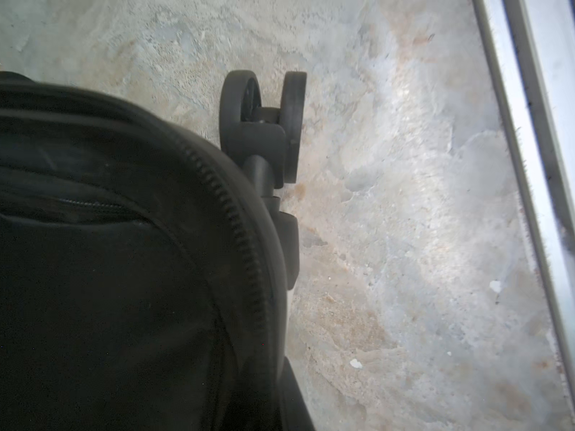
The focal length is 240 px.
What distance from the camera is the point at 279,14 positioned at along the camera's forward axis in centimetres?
18.4

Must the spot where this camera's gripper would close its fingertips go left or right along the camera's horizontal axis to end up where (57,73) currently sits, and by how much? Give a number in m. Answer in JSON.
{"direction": "left", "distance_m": 0.214}

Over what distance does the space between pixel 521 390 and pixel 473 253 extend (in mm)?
93

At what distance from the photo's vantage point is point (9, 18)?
0.224 meters

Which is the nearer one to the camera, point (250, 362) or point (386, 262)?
point (250, 362)

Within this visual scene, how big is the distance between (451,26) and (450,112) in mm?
51

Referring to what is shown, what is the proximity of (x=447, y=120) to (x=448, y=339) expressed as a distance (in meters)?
0.143

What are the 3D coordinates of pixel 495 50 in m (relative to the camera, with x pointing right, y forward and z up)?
(0.128, 0.165, 0.096)

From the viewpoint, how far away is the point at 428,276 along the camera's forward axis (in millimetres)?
179

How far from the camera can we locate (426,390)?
0.184m

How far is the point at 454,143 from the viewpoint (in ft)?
0.565

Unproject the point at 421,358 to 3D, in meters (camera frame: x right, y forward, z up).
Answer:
(0.098, 0.184, -0.099)

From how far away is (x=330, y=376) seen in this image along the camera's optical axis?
19.5 cm

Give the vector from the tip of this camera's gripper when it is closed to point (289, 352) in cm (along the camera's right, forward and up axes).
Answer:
(0.8, 10.6, -5.4)

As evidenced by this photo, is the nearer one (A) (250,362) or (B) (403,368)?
(A) (250,362)

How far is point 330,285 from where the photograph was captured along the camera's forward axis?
0.624 feet

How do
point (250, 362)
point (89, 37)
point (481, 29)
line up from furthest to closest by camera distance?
point (89, 37) > point (481, 29) > point (250, 362)

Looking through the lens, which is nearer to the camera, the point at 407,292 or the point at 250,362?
the point at 250,362

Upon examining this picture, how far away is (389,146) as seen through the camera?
0.178 meters

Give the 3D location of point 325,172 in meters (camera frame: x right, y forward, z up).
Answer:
(0.027, 0.186, 0.030)

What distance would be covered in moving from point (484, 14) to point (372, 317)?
0.200 meters

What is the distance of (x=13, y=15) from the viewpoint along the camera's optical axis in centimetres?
22.3

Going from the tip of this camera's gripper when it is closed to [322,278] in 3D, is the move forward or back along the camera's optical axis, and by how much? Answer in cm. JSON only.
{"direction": "forward", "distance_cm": 9.8}

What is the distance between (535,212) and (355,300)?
0.409 ft

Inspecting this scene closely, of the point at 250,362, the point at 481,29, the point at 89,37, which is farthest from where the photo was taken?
the point at 89,37

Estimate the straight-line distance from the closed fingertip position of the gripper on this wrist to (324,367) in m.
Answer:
0.125

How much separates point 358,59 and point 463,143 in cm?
8.9
